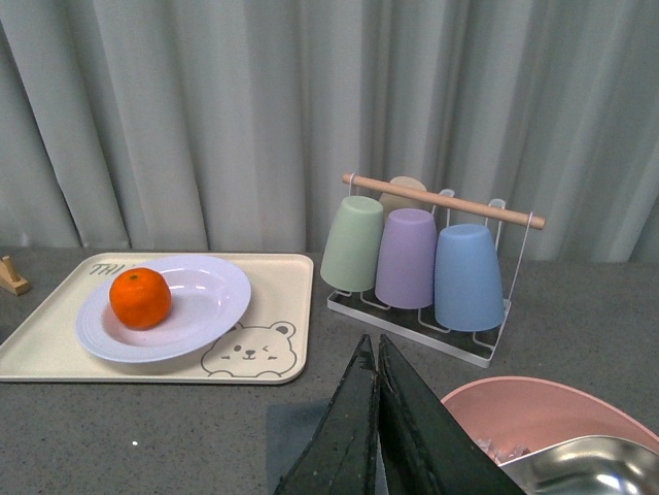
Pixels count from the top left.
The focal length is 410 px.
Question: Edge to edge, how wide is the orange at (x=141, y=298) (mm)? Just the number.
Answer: 71

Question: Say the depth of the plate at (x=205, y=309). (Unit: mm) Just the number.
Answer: 584

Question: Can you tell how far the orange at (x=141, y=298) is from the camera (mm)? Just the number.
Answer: 513

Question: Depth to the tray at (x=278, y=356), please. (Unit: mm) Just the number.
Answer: 508

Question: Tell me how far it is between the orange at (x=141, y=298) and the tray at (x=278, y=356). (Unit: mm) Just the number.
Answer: 187

